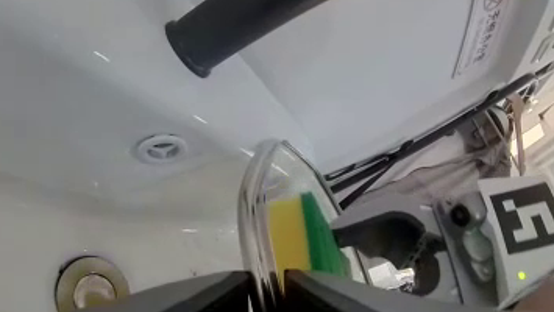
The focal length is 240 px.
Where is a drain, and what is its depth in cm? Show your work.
Position in the image: (158, 150)
Endpoints: (134, 148), (186, 148)
Size in the image = 186 − 134 = 52 px
True size ≈ 3.0 cm
Distance from the camera = focal length × true size / size in the image = 240 × 3.0 / 52 = 13.8 cm
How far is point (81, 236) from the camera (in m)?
0.141
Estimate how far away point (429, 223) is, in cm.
17.2
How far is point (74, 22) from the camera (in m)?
0.072
